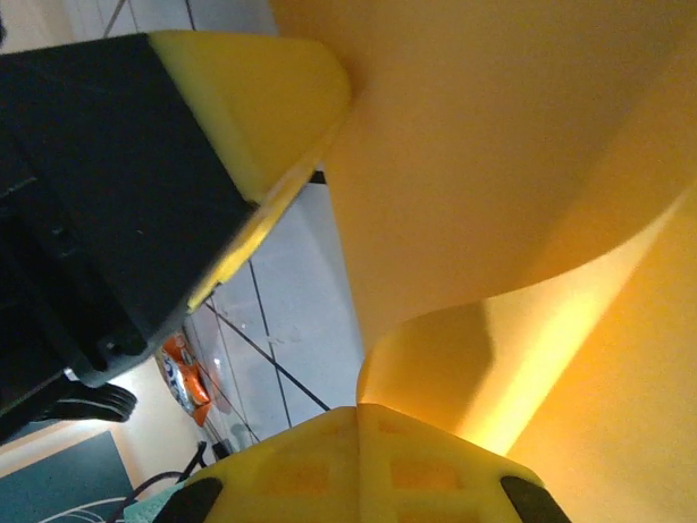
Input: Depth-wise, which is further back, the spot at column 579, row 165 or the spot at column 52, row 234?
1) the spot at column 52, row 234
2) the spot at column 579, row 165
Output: 1
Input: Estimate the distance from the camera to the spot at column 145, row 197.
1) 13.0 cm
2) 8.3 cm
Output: 2
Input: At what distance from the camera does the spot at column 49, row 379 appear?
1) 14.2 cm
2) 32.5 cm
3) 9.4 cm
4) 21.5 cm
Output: 3
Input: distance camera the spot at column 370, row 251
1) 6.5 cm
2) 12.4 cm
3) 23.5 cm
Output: 2
